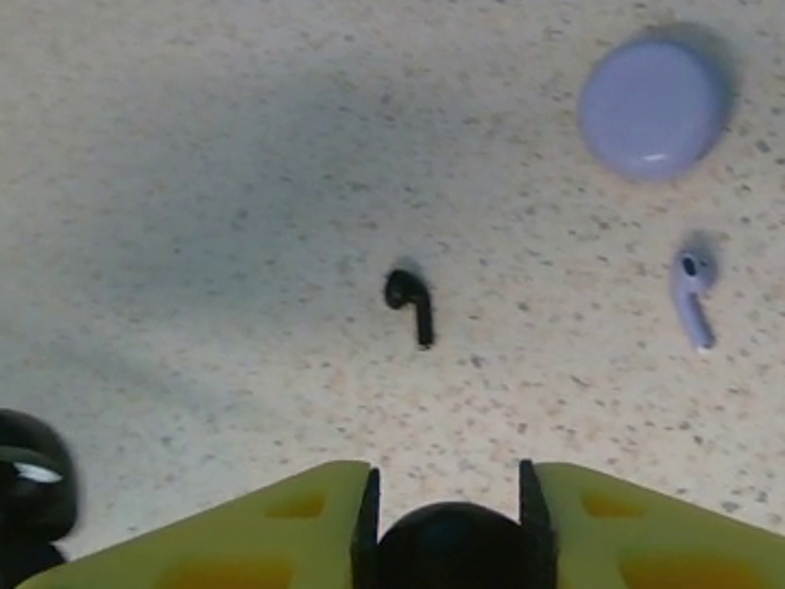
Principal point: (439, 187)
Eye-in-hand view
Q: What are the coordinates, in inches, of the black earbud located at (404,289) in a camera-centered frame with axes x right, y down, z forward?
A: [-0.5, 1.5, 12.9]
